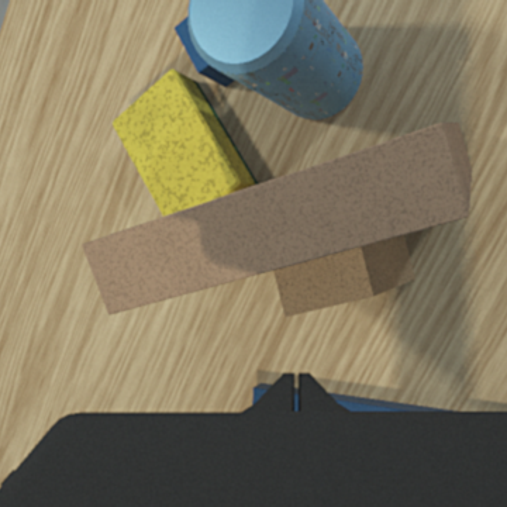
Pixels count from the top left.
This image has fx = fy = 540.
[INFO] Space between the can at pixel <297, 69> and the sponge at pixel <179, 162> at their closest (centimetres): 4.8 cm
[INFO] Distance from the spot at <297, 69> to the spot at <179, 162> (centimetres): 13.4 cm
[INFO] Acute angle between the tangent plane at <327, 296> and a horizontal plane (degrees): 0 degrees
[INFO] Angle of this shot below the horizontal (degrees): 64 degrees
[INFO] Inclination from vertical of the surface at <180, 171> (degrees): 90 degrees
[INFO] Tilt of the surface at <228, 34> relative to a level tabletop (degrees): 0 degrees
